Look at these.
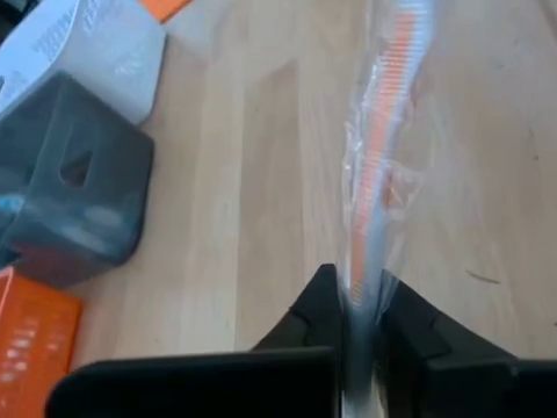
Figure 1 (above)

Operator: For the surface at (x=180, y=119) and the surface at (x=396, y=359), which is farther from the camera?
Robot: surface at (x=180, y=119)
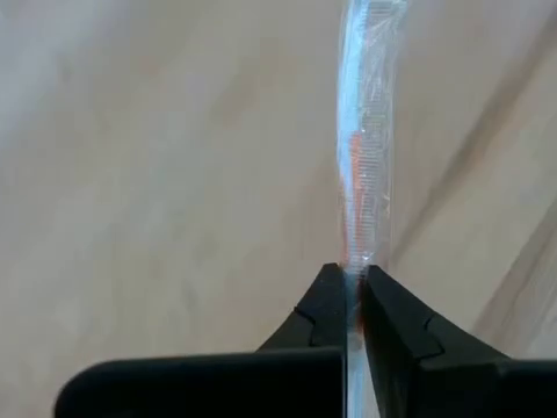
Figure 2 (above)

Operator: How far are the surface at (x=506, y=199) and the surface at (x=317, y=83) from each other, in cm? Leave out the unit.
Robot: 10.4
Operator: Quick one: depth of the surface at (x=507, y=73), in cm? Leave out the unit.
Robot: 16.9
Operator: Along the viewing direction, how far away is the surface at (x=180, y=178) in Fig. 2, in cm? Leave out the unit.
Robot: 18.4
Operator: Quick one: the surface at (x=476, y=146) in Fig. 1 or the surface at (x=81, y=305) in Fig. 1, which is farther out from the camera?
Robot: surface at (x=81, y=305) in Fig. 1
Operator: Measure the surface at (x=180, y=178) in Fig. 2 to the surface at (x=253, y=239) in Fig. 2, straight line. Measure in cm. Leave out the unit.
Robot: 4.6
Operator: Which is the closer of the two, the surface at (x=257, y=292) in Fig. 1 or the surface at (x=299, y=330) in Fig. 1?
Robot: surface at (x=299, y=330) in Fig. 1
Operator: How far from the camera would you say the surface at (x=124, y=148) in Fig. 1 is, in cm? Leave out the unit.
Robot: 30.9
